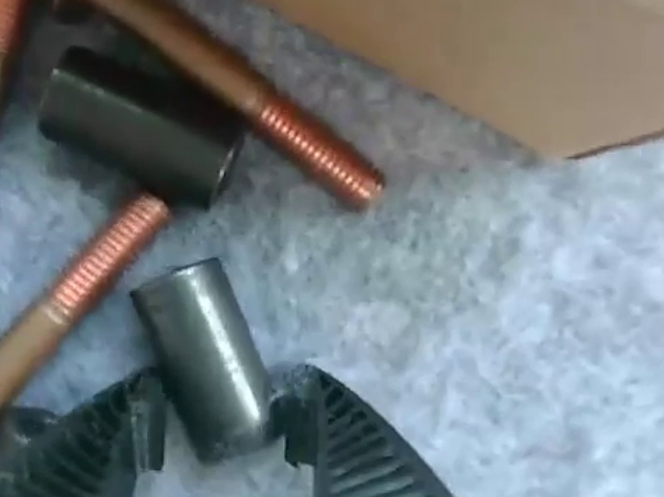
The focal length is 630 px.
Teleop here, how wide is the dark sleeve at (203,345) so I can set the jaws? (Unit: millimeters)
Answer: 17 millimeters
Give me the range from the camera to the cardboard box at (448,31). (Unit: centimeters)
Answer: 8.6 centimeters
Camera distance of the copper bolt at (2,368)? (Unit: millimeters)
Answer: 113 millimeters
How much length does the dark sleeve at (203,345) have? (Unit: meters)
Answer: 0.034 meters
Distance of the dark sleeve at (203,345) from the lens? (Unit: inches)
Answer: 4.3 inches
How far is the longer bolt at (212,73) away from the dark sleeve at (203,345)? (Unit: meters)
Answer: 0.046 meters
